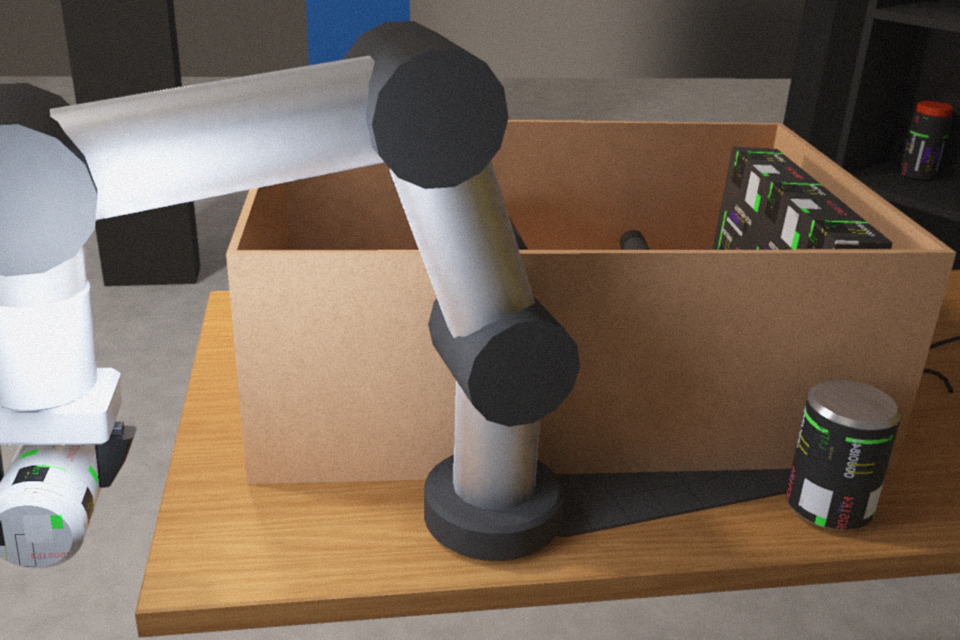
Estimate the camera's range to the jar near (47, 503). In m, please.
0.610 m
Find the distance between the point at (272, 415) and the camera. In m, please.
0.822 m
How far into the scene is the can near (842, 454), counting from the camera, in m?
0.783 m
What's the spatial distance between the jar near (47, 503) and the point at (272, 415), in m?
0.236 m
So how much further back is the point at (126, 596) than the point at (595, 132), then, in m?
0.554 m
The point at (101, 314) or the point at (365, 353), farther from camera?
the point at (101, 314)
